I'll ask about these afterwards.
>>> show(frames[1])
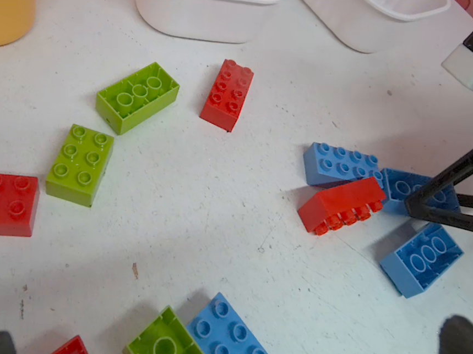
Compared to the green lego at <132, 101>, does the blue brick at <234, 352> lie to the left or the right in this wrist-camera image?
right

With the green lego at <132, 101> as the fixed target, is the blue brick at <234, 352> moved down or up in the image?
up

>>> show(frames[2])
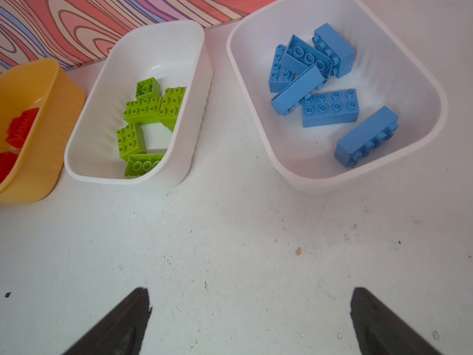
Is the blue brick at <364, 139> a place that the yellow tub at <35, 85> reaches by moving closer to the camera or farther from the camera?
closer

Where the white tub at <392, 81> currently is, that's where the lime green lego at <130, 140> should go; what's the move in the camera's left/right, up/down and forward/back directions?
33.3 cm right, 4.9 cm up and 8.5 cm back

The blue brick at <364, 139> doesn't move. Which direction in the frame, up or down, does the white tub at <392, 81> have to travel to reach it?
down

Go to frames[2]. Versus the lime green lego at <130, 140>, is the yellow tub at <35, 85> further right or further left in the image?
left

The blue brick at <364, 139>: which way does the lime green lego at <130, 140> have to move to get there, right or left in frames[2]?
right

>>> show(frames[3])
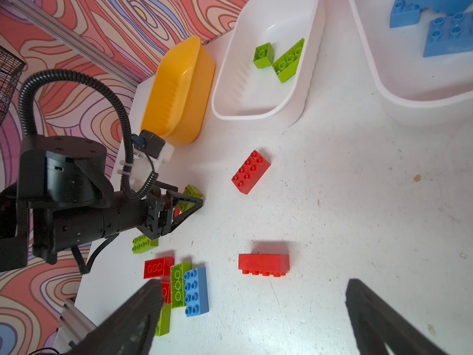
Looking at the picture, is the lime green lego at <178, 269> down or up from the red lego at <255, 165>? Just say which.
down

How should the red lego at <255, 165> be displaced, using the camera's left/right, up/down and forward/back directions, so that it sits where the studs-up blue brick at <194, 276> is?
10.0 cm left, 17.1 cm down and 0.8 cm forward

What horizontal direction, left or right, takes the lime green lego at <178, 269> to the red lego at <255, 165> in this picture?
right

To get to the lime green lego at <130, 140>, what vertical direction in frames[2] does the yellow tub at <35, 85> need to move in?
down

